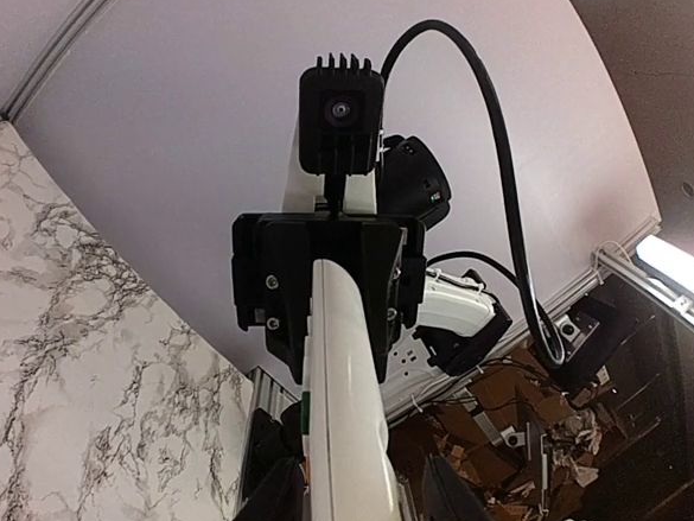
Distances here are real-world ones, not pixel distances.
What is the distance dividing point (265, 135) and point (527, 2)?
52.6 cm

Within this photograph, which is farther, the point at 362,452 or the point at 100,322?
the point at 100,322

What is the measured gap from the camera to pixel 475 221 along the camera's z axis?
0.71 m

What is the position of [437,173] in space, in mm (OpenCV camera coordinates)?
(63, -61, 274)

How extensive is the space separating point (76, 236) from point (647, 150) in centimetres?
296.9

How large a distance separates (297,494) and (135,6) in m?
0.75

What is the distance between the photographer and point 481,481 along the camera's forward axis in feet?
7.96

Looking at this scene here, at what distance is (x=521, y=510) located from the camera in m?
2.79

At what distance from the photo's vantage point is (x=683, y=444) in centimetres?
320.2

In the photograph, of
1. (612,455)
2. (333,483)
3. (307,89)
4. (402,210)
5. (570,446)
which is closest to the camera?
(333,483)

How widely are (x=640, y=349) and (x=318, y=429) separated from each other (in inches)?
170.39

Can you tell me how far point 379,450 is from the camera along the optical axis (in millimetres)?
77

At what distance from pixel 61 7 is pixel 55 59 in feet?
0.36

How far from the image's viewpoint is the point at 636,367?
3236 mm

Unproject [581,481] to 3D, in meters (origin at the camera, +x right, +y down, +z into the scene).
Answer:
(2.240, 2.109, 2.973)

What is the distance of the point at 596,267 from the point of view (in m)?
0.76

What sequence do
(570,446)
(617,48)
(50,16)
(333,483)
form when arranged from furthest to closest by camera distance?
(570,446) > (617,48) > (50,16) > (333,483)

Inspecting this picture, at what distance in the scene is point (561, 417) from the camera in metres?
2.68

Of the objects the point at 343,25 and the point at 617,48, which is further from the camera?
the point at 617,48

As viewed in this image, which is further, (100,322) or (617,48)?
(617,48)

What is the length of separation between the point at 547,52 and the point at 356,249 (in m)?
0.66

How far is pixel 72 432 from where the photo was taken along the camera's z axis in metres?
0.35

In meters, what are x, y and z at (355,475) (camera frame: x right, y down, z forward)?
(0.001, 0.041, 0.069)
